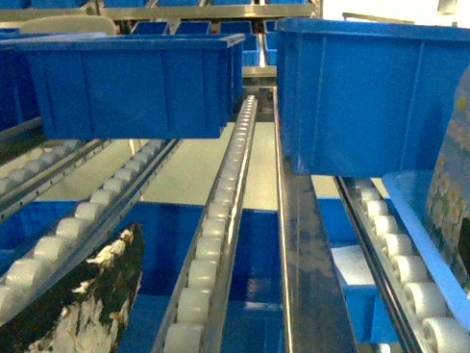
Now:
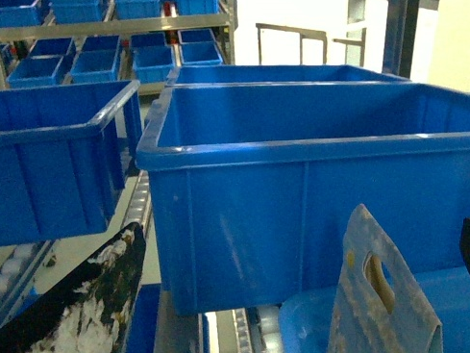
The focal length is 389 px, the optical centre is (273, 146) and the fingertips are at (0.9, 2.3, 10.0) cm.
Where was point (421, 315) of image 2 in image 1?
out of view
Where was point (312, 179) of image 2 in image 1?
[426, 58]
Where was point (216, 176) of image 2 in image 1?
[345, 46]
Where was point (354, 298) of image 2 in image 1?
[462, 133]
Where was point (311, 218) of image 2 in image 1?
[420, 97]
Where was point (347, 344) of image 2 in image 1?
[451, 175]
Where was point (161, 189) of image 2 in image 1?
[300, 53]
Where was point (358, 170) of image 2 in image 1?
[466, 57]
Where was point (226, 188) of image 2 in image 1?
[352, 57]
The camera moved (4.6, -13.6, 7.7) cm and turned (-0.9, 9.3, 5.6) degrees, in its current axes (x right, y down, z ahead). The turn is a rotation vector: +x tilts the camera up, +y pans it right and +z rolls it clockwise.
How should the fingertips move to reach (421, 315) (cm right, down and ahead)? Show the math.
In image 1: out of view, so can't triangulate
Depth: about 18.4 cm
Right of the camera = (x - centre x) * depth / focal length = (421 - 273) * 18.4 / 389 = 7.0 cm
Down from the camera = (y - centre y) * depth / focal length = (315 - 146) * 18.4 / 389 = 8.0 cm
From the fingertips = (right, down, depth) - fingertips = (7.0, 8.0, 18.4) - (0.9, 2.3, 10.0) = (6.1, 5.7, 8.4) cm
Between the fingers? no
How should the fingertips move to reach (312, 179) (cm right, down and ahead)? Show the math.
In image 1: (426, 58)
Lens distortion: small
Corrected for the turn = (426, 58) rotated by (0.9, -9.3, -5.6) degrees = (348, 45)
Shift in y = 45 - 179 = -134 px
Pixels from centre = 45 - 146 = -101 px
Depth = (focal length * move down - pixels from centre * move ahead) / shift = (389 * (-13.6) - (-101) * 7.7) / (-134) = (-5290.4 - (-777.7)) / (-134) = -4512.7 / (-134) = 33.7 cm
Right of the camera = (x - centre x) * depth / focal length = (312 - 273) * 33.7 / 389 = 3.4 cm
Down from the camera = (y - centre y) * depth / focal length = (179 - 146) * 33.7 / 389 = 2.9 cm
From the fingertips = (right, down, depth) - fingertips = (3.4, 2.9, 33.7) - (0.9, 2.3, 10.0) = (2.5, 0.6, 23.7) cm
Between the fingers? no
